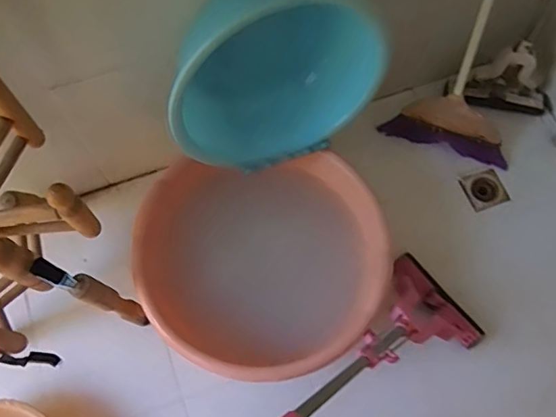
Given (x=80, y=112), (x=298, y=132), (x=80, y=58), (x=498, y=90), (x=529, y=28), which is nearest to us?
(x=80, y=58)

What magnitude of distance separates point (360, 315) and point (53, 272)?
66.6 cm

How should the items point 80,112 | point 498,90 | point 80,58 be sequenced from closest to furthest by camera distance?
point 80,58
point 80,112
point 498,90

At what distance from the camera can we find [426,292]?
1.298 meters

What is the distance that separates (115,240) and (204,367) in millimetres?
427

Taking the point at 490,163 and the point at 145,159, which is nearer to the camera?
the point at 145,159

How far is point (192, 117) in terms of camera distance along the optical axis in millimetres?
1149

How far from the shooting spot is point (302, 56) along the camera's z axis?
1.156 meters

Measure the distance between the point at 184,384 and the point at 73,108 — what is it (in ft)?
2.258

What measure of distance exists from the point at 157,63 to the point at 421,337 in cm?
81.3

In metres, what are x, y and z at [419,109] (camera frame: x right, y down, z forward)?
(0.393, -0.277, 1.467)

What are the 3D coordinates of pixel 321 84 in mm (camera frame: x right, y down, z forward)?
(96, -279, 1178)

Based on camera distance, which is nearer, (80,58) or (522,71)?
(80,58)

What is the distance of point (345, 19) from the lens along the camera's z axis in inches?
43.64

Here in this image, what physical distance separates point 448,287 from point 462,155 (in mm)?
376

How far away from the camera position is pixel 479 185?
4.815 ft

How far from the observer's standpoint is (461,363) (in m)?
1.274

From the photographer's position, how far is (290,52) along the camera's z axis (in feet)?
3.770

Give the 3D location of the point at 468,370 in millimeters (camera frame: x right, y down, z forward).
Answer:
(462, 393, 1264)

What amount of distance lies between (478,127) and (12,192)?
46.07 inches

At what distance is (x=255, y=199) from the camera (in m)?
1.243

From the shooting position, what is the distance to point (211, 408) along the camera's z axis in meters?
1.141

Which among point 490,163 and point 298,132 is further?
point 490,163
